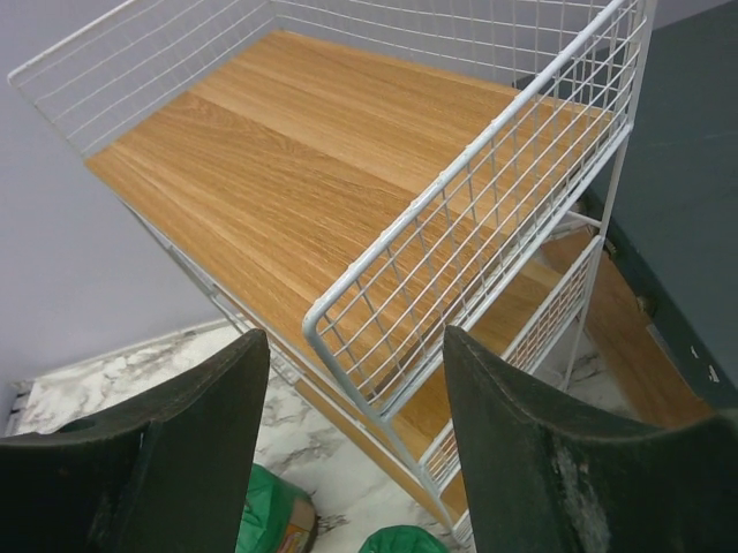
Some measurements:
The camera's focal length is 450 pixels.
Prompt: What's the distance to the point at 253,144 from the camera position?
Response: ~29.1 cm

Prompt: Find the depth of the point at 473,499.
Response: ~9.4 cm

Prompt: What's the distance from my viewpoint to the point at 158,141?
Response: ~32.5 cm

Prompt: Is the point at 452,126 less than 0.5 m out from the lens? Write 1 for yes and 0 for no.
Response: 1

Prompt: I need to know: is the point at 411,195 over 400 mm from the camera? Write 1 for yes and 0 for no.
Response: 0

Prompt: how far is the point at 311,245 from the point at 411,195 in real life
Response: ~5.6 cm

